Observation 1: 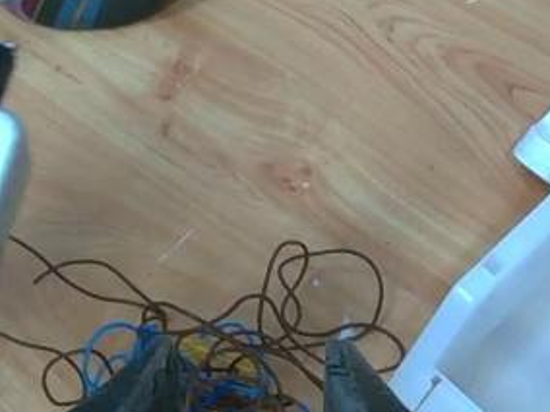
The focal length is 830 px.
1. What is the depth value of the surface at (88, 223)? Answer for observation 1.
41.8 cm
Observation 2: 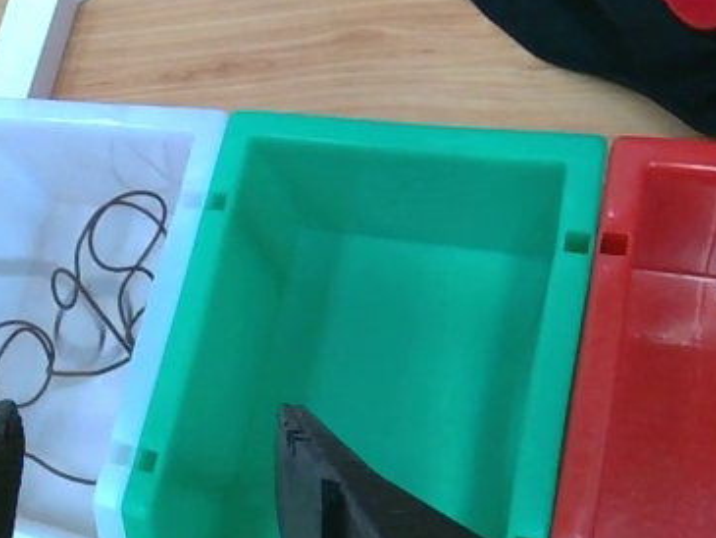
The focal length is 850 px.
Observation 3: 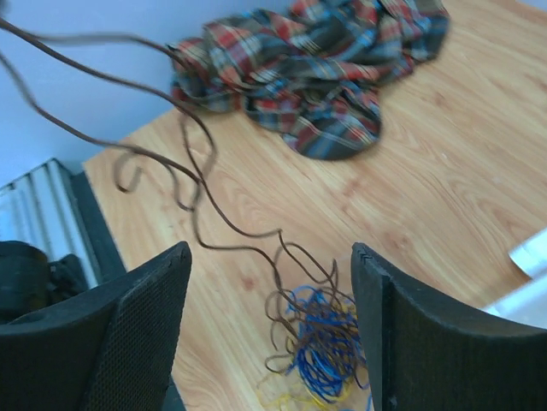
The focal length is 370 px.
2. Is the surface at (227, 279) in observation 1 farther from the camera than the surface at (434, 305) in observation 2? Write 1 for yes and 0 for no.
1
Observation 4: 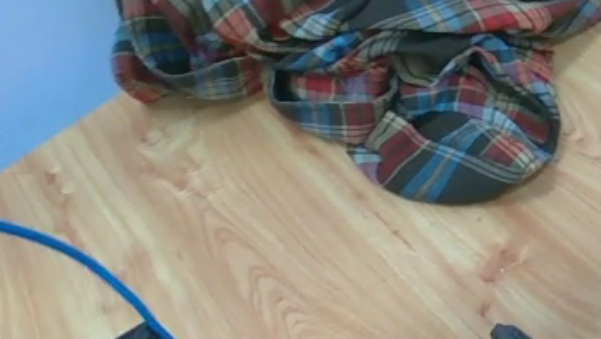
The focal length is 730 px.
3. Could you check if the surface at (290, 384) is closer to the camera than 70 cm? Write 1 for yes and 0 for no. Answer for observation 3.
1
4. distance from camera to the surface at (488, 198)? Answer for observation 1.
39.2 cm
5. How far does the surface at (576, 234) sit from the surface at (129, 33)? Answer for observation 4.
31.8 cm
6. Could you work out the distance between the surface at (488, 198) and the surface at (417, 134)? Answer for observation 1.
4.8 cm
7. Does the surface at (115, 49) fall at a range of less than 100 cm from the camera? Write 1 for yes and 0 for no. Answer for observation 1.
1
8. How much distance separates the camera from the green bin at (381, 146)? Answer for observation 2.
28.0 cm
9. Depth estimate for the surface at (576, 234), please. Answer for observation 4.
40.6 cm
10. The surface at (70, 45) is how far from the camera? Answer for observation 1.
46.6 cm
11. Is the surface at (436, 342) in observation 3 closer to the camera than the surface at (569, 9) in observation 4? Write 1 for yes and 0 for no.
1
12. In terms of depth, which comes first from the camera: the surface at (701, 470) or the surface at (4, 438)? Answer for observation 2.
the surface at (4, 438)
